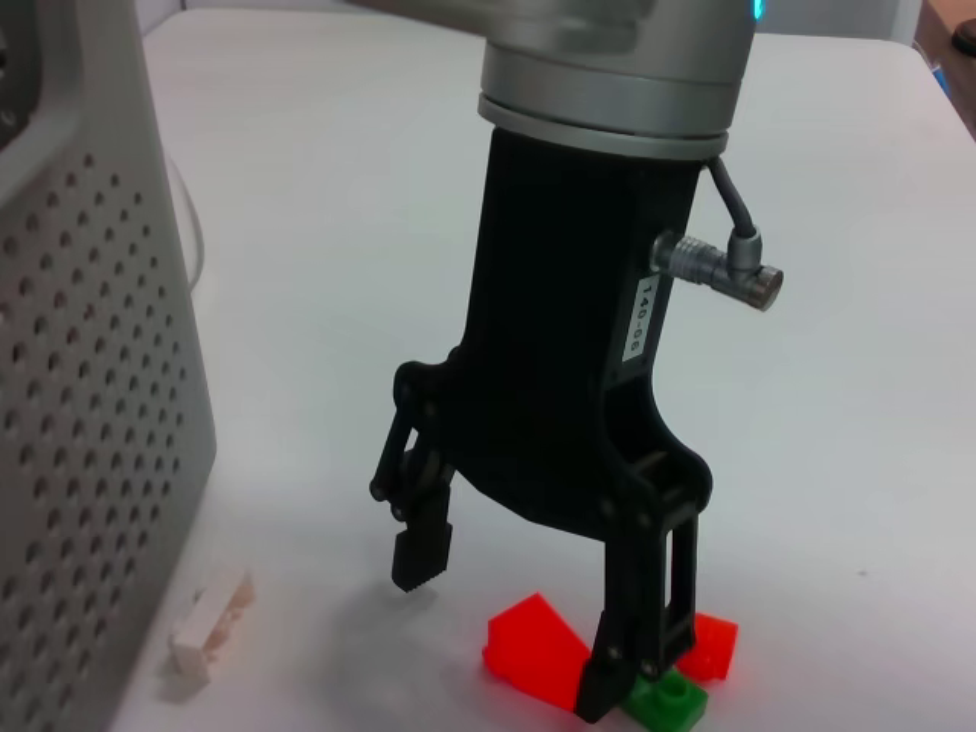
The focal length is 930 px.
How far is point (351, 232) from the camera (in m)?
0.490
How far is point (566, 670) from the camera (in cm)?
26.3
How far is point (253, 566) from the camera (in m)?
0.312
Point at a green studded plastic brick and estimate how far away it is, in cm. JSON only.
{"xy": [668, 705], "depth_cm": 25.9}
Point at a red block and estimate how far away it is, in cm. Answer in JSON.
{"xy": [534, 651], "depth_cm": 26.7}
